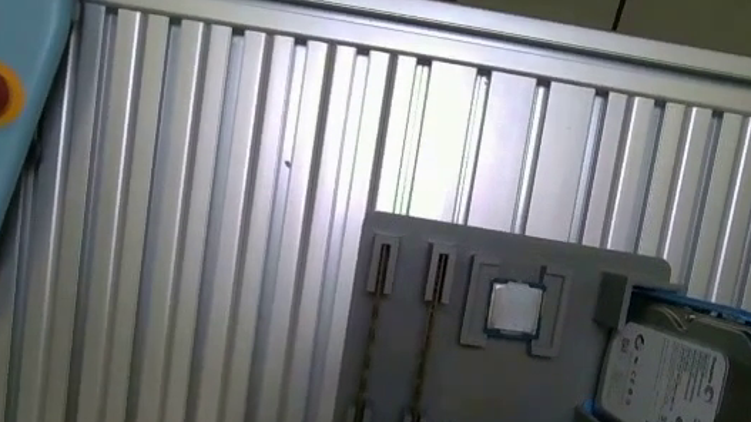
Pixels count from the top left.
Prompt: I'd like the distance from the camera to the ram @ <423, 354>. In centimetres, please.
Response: 36.6 cm

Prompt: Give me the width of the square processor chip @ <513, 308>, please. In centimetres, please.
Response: 3.2 cm

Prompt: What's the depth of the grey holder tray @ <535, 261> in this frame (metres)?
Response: 0.364 m

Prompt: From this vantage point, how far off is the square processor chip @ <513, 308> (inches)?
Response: 14.1 in

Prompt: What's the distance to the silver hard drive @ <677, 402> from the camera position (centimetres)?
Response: 28.6 cm

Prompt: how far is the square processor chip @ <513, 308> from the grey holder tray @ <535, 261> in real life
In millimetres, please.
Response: 34 mm

